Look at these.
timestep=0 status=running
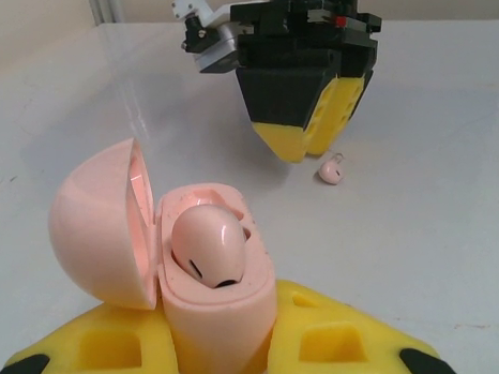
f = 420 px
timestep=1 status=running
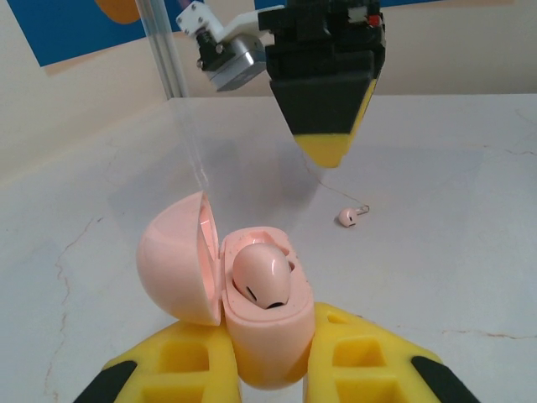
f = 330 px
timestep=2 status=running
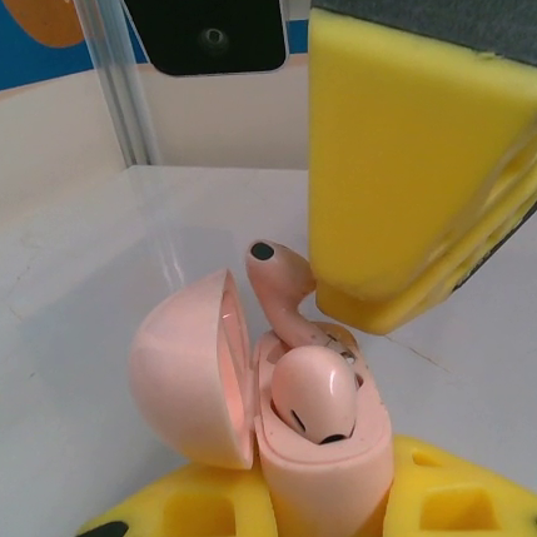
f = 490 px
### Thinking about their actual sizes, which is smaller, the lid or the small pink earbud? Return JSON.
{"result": "small pink earbud"}

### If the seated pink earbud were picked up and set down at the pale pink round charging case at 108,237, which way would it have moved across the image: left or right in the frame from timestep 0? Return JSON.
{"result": "left"}

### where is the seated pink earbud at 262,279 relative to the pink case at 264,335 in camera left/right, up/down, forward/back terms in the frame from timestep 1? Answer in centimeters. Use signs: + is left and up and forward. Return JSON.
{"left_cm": 0.1, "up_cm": 1.0, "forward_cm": 0.4}

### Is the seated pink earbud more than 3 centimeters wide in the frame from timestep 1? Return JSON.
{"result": false}

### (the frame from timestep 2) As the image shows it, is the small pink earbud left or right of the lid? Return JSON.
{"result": "right"}

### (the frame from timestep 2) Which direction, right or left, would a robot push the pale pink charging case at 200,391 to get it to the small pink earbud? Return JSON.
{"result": "right"}

